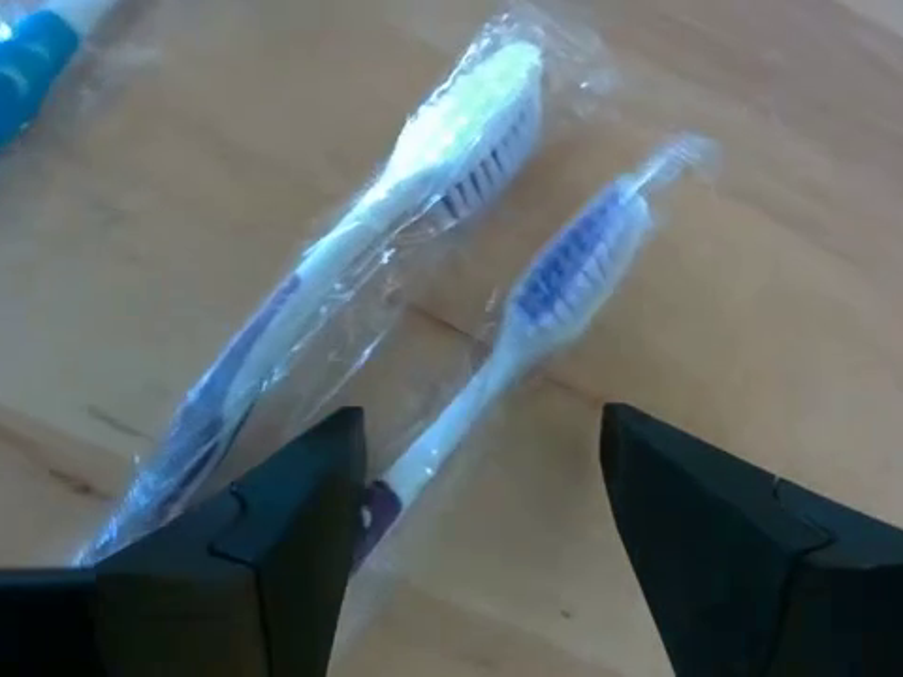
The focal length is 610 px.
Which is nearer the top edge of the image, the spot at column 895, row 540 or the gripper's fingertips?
The gripper's fingertips
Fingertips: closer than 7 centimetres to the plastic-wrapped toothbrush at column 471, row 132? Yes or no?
Yes
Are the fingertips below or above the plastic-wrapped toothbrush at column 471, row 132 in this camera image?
Below
